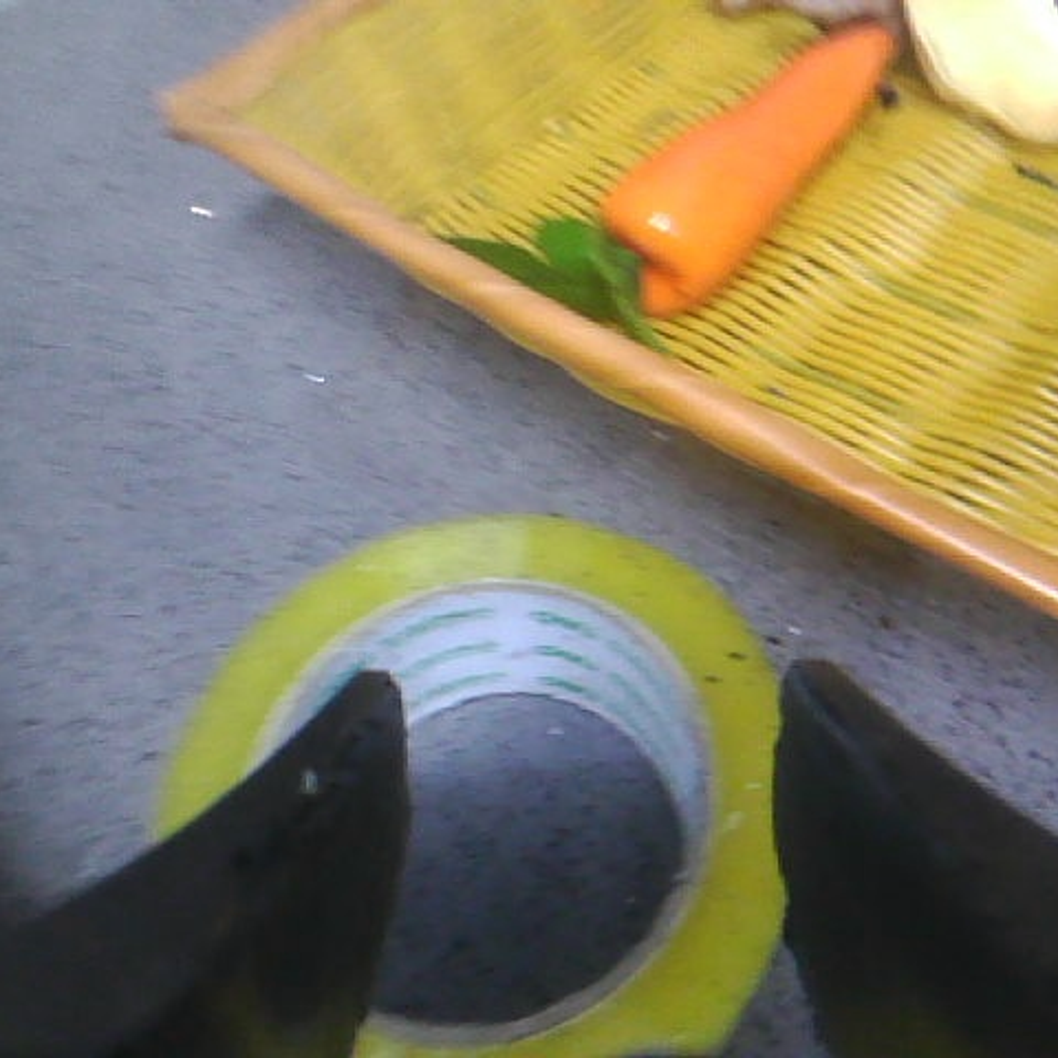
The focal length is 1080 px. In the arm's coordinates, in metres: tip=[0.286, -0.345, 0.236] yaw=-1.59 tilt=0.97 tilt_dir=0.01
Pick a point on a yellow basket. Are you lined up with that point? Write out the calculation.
Yellow basket: at (990, 342)
Spot straight below the gripper: (577, 1007)
Error right in the image: about 0.111 m
Error up in the image: about 0.167 m
Image right, in the arm's axes = (cos(yaw), sin(yaw)) = (cos(-1.59), sin(-1.59)) = (-0.019, -1.000)
Image up, in the arm's axes = (-sin(yaw), cos(yaw)) = (1.000, -0.019)
Move = error right * image right + error up * image up = 0.111 * (-0.019, -1.000) + 0.167 * (1.000, -0.019) = (0.165, -0.114) m
Goal = tip + move = (0.286, -0.345) + (0.165, -0.114) = (0.451, -0.459) m
Distance to move = sqrt(0.165^2 + (-0.114)^2) = 0.201 m
Lined up (within 0.02 m)? 0.201 >= 0.02, so no
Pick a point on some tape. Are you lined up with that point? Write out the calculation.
Tape: at (578, 616)
Spot straight below the gripper: (577, 1007)
Error right in the image: about -0.001 m
Error up in the image: about 0.064 m
Image right, in the arm's axes = (cos(yaw), sin(yaw)) = (cos(-1.59), sin(-1.59)) = (-0.019, -1.000)
Image up, in the arm's axes = (-sin(yaw), cos(yaw)) = (1.000, -0.019)
Move = error right * image right + error up * image up = -0.001 * (-0.019, -1.000) + 0.064 * (1.000, -0.019) = (0.064, 0.000) m
Goal = tip + move = (0.286, -0.345) + (0.064, 0.000) = (0.350, -0.345) m
Distance to move = sqrt(0.064^2 + 0.000^2) = 0.064 m
Lined up (within 0.02 m)? 0.064 >= 0.02, so no
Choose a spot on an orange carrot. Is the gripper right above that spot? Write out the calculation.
Orange carrot: at (702, 199)
Spot straight below the gripper: (577, 1007)
Error right in the image: about 0.029 m
Error up in the image: about 0.187 m
Image right, in the arm's axes = (cos(yaw), sin(yaw)) = (cos(-1.59), sin(-1.59)) = (-0.019, -1.000)
Image up, in the arm's axes = (-sin(yaw), cos(yaw)) = (1.000, -0.019)
Move = error right * image right + error up * image up = 0.029 * (-0.019, -1.000) + 0.187 * (1.000, -0.019) = (0.186, -0.033) m
Goal = tip + move = (0.286, -0.345) + (0.186, -0.033) = (0.472, -0.378) m
Distance to move = sqrt(0.186^2 + (-0.033)^2) = 0.189 m
Lined up (within 0.02 m)? 0.189 >= 0.02, so no
